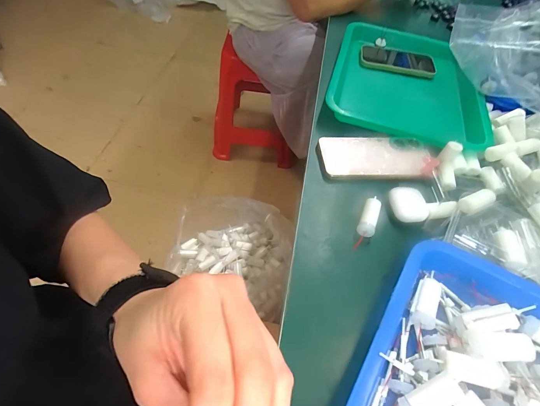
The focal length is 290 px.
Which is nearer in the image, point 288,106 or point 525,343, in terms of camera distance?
point 525,343

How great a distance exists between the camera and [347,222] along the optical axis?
1.233 feet

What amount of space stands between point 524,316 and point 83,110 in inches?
68.65

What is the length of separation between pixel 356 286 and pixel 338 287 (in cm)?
2.0

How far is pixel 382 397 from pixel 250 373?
0.207 meters

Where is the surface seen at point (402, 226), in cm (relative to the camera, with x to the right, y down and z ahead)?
(16.9, 3.0, 37.5)

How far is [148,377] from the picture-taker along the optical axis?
13.2cm

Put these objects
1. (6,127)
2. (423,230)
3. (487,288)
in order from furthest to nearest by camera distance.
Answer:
(423,230), (487,288), (6,127)

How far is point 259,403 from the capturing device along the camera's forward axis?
0.113m

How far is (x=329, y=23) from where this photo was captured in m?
0.720

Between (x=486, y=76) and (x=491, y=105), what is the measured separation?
0.050 m

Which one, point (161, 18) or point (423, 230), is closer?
point (423, 230)

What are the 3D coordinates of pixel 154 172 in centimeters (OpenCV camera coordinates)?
(-50.5, -13.3, 128.3)

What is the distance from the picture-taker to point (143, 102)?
59.35 inches

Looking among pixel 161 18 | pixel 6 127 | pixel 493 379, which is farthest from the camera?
pixel 161 18

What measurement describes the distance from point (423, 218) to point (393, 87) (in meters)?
0.323

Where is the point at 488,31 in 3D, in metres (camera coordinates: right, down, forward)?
(0.383, -0.300, 0.515)

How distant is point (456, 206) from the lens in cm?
36.8

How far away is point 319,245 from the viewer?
1.152 feet

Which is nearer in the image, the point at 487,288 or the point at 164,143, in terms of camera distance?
the point at 487,288

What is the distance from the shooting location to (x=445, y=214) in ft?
1.208

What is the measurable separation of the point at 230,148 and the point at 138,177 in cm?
41.3

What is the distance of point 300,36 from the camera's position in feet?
2.901
